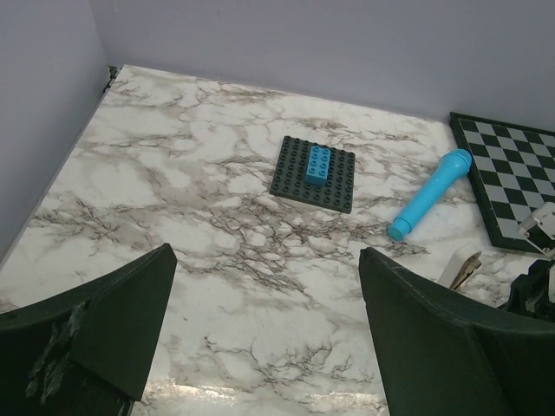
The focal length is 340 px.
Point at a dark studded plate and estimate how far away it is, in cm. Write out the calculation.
Pixel: (334, 195)
Edges: (277, 164), (353, 184)
Size in the image = √((353 − 277)² + (184 − 164)²) = 79 px
True size ≈ 12.7 cm
Depth = focal length × true size ÷ size in the image = 340 × 12.7 ÷ 79 = 54.7 cm
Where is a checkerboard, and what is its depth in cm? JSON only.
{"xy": [512, 175], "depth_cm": 60.9}
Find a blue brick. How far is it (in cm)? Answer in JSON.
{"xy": [318, 159], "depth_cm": 53.6}
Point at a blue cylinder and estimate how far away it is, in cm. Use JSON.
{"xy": [455, 164], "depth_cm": 56.8}
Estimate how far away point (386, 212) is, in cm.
53.6
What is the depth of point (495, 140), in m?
0.663
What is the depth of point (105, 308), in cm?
9.1
